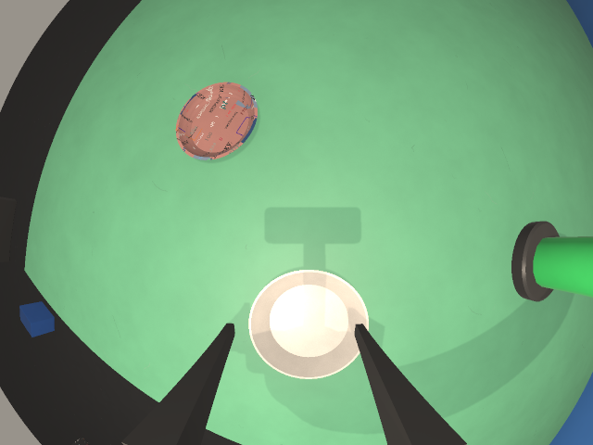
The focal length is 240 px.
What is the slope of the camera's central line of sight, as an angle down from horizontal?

85 degrees

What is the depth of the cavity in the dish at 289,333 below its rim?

0.6 inches

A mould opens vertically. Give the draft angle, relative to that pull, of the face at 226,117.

90 degrees

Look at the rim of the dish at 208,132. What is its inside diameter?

3.0 inches

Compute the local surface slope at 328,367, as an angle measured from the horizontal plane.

50 degrees

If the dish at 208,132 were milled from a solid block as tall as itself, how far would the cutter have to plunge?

0.5 inches

